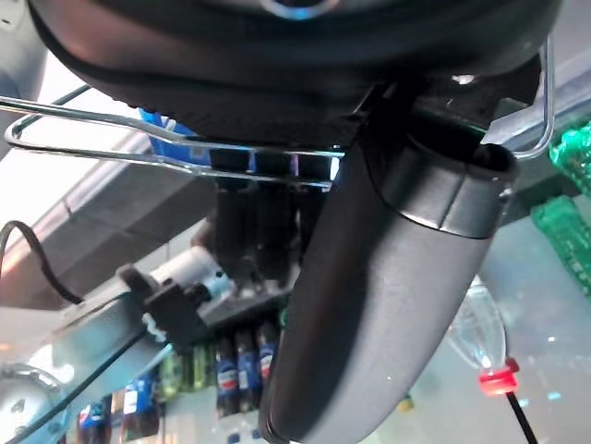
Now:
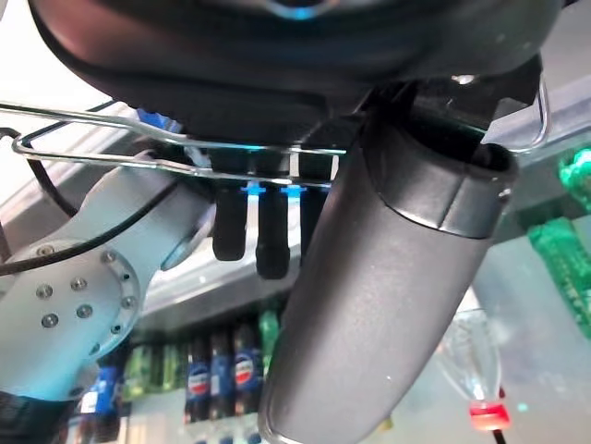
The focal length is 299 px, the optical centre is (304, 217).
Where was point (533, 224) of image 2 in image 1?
[535, 204]
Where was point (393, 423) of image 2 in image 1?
[413, 402]
